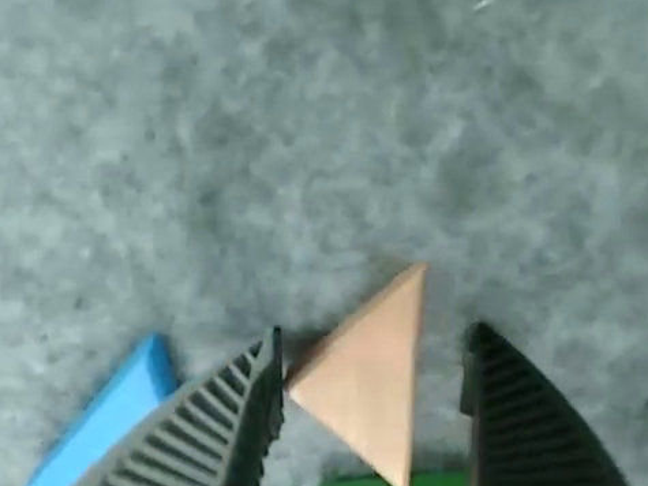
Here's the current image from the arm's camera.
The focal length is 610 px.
Estimate the camera's range to the point at x=41, y=347. In centimetres, please. Leave out the unit. 11.7
So how far away from us is the tan triangle at x=363, y=381 in this picture? In centimetres, please. Leave out the unit. 11.4
In this picture, how far from the camera is the point at x=433, y=34? In centimetres, please. Leave out the unit. 9.5
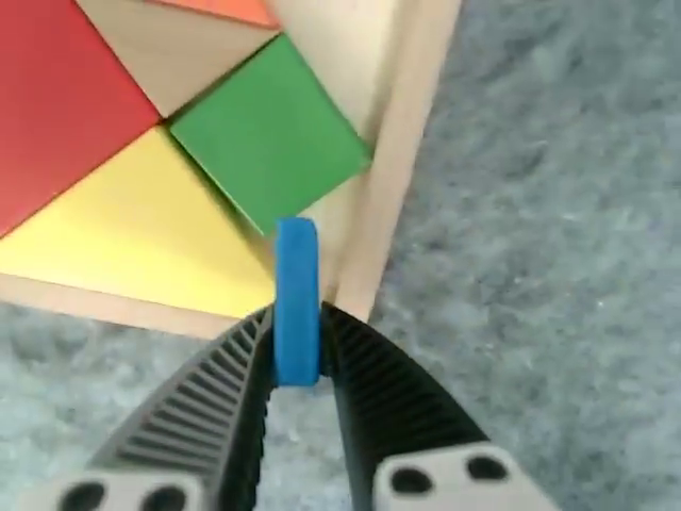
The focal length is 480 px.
Estimate the camera's range to the yellow triangle at x=139, y=250. In centimetres, please. Leave out the unit. 13.4
So how far away from us is the red triangle at x=64, y=96 in this picture? In centimetres, please. Leave out the unit. 11.7
In this picture, how far from the camera is the green square at x=268, y=144? In centimetres, please. Leave out the unit. 12.1
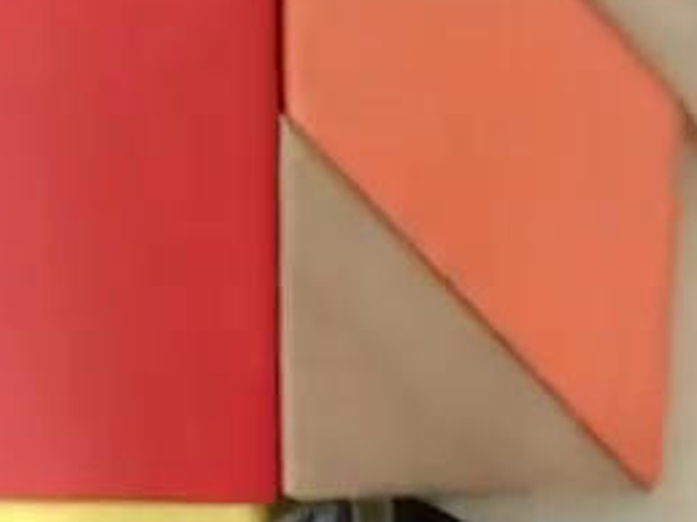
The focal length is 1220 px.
Estimate the camera's range to the point at x=298, y=371. In centimetres, please. Leave out the unit. 11.6
So how far away from us is the red triangle at x=33, y=242 in this picture? In centimetres, please. Leave out the unit. 11.7
In this picture, how far from the camera is the point at x=17, y=507? In centimetres, please. Leave out the unit. 12.1
